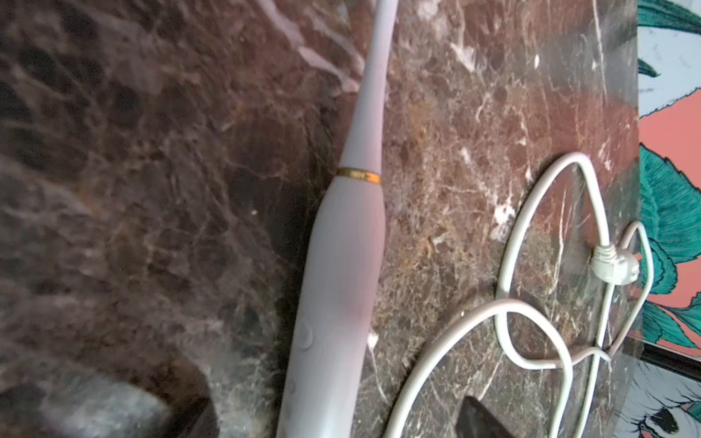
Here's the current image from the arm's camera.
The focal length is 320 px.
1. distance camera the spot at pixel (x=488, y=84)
164 mm
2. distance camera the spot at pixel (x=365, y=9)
109 mm
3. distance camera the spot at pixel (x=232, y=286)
92 mm
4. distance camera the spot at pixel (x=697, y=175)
415 mm
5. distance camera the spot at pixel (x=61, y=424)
70 mm
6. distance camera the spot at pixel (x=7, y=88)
58 mm
